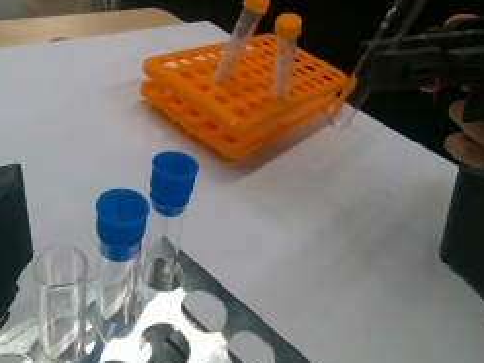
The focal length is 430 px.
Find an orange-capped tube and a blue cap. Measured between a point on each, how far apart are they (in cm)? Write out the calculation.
Orange-capped tube: at (256, 2), depth ~ 34.9 cm
Blue cap: at (174, 168), depth ~ 15.1 cm
Difference in the image plane ~ 15.1 cm
Depth difference = 34.9 - 15.1 = 19.8 cm
Total distance = sqrt(difference in the image plane**2 + depth difference**2) = sqrt(15.1**2 + 19.8**2) = 24.9 cm
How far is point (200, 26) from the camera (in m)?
0.651
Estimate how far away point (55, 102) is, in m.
0.384
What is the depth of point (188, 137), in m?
0.400
